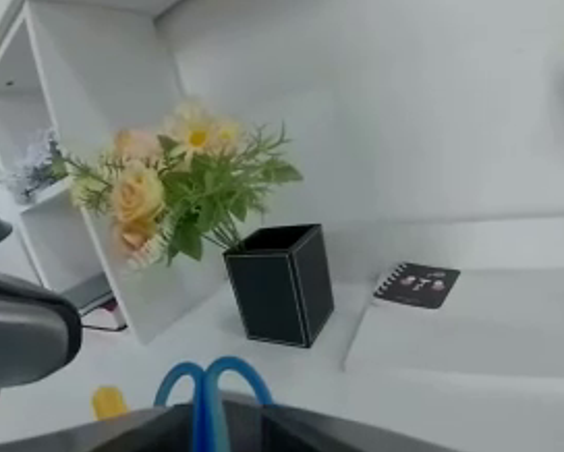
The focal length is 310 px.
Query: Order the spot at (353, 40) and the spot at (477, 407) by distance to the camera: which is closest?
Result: the spot at (477, 407)
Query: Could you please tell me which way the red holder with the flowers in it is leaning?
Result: The holder with the flowers in it is actually black, not red.
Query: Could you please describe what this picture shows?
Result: A bouquet of artificial-looking yellow and peach flowers sits in a black holder on a white surface, with a small dark spiral-bound notebook to the right, white shelving to the left, and blue loops and dark gripper parts in the foreground.
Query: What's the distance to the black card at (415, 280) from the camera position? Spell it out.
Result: three hundred eighty-eight millimetres
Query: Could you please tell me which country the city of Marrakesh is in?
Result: Morocco
